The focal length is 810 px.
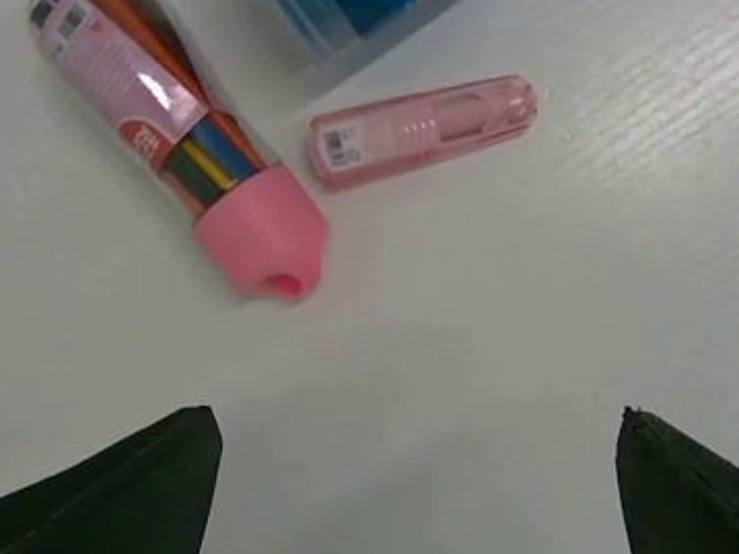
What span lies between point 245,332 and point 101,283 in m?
0.062

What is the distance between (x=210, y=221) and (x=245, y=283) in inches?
0.95

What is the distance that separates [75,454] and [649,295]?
0.239 m

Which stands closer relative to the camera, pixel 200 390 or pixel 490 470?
pixel 490 470

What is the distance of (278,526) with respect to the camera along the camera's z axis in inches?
12.79

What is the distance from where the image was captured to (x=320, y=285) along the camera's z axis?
0.318m

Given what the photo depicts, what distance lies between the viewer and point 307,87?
31.6 cm

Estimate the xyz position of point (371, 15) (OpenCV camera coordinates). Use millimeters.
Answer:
(1, -84, 267)

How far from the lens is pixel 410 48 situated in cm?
30.8

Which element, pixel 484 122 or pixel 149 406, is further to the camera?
pixel 149 406

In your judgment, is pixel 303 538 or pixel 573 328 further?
pixel 303 538

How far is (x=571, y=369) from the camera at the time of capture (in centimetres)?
30.1

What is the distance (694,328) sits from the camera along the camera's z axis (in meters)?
0.292

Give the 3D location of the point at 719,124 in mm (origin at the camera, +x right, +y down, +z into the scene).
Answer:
(128, -56, 288)

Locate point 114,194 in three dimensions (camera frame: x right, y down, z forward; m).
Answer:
(-0.100, -0.032, 0.332)

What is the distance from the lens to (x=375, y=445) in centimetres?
31.6

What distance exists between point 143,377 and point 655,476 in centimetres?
25.4

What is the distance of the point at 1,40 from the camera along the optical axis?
0.339 m

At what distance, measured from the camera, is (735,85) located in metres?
0.287

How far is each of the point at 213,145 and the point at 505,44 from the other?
0.113 m
